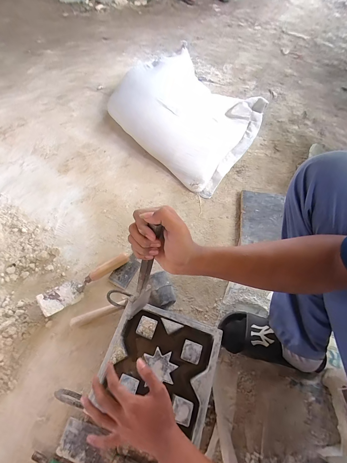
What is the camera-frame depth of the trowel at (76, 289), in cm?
66.9
